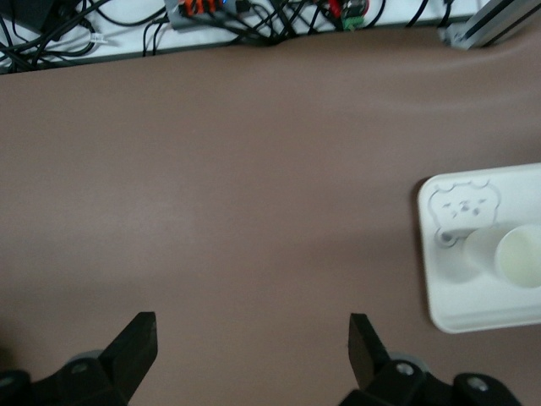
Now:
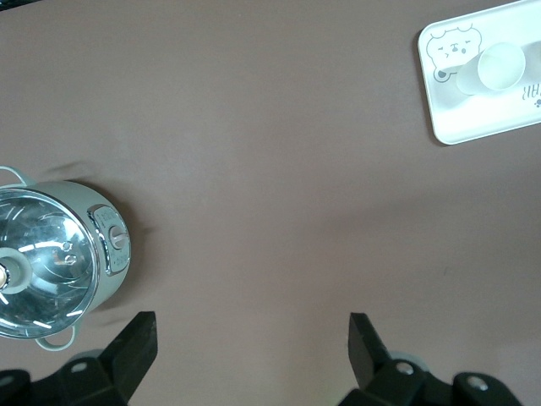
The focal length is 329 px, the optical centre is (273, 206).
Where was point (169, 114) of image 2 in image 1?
[84, 238]
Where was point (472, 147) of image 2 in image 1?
[478, 336]
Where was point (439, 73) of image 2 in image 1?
[443, 235]
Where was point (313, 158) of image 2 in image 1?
[264, 322]
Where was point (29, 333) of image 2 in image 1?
out of view
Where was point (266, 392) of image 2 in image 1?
out of view
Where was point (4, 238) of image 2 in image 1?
out of view
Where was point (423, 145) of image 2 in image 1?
[414, 324]
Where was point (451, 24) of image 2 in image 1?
[464, 177]
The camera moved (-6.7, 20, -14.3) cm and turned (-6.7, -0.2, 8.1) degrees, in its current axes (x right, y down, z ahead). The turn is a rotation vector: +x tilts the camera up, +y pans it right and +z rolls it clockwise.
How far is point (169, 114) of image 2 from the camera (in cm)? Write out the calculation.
Same point in image 1: (84, 238)
Lens distortion: small
With the camera's turn undone = (84, 238) rotated by (6.7, 0.2, -8.1) degrees = (91, 225)
Disparity in y = 225 - 114 = 111 px
Pixels from centre = 225 - 206 = 19 px
Depth = (focal length × move down - pixels from centre × move ahead) / disparity = (329 × 20 - 19 × (-14.3)) / 111 = (6580 - (-271.7)) / 111 = 6851.7 / 111 = 61.7 cm
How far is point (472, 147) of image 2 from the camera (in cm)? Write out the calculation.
Same point in image 1: (478, 336)
Lens distortion: small
With the camera's turn undone = (478, 336) rotated by (6.7, 0.2, -8.1) degrees = (486, 265)
Disparity in y = 265 - 147 = 118 px
Pixels from centre = 265 - 206 = 59 px
Depth = (focal length × move down - pixels from centre × move ahead) / disparity = (329 × 20 - 59 × (-14.3)) / 118 = (6580 - (-843.7)) / 118 = 7423.7 / 118 = 62.9 cm
